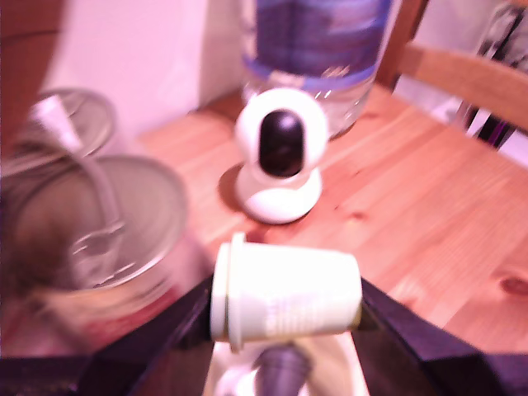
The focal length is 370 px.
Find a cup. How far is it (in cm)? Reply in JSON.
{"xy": [275, 292], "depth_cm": 9.9}
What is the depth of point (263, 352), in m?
0.254
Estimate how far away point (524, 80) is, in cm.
46.0
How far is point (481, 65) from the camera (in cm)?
49.3
